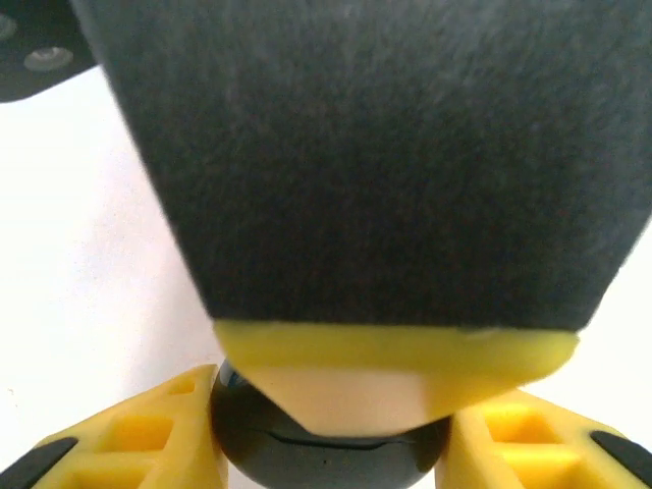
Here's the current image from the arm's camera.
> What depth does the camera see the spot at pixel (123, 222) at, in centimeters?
24.9 cm
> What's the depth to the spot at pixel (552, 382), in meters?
0.164 m
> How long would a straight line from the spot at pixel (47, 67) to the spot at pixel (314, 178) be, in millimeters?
99 mm
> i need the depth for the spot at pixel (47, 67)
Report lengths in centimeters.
9.8 cm
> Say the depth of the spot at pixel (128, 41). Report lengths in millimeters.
32 mm
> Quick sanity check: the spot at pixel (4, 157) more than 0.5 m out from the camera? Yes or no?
no
